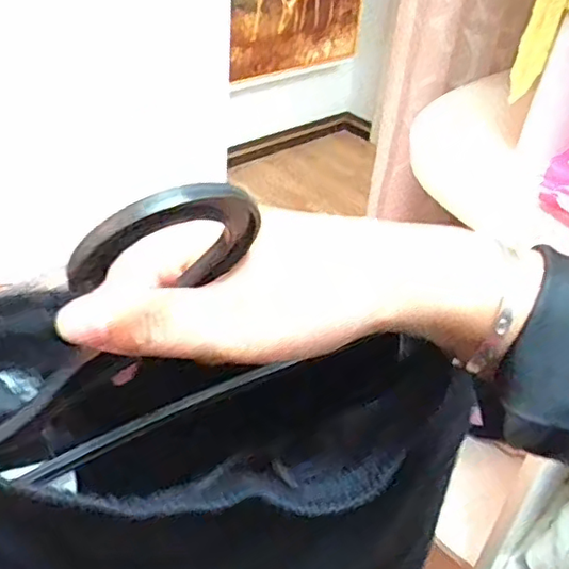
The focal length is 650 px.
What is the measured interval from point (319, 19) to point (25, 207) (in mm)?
1382

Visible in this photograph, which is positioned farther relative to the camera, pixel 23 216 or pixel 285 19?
pixel 285 19

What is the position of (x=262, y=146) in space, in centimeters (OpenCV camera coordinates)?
(-8.0, -52.2, 247.0)

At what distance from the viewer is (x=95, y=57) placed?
1.85 m

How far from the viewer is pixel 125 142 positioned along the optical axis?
1975 millimetres

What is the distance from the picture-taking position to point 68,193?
6.598ft

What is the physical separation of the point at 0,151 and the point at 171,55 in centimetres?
54.6

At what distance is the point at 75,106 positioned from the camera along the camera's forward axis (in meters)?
1.88

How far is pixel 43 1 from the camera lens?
66.97 inches

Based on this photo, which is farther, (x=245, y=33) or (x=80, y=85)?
(x=245, y=33)

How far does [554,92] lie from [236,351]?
52.5 cm

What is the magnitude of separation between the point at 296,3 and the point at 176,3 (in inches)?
31.19

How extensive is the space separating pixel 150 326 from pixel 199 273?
0.080 ft

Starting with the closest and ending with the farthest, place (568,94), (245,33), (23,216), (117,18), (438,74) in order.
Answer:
(568,94) < (438,74) < (117,18) < (23,216) < (245,33)

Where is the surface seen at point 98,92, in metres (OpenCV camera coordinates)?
(-0.523, -0.545, 1.879)

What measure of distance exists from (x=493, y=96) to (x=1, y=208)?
1.65 meters

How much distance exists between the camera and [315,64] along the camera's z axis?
2.74 meters

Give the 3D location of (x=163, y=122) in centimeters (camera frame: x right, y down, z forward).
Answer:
(-35.9, -48.7, 197.5)

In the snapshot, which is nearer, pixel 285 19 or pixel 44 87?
pixel 44 87

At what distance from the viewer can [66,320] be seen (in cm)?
22.8

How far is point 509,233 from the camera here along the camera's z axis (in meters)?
0.68

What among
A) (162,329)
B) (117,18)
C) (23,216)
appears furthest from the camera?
(23,216)

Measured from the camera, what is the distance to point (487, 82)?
712 mm
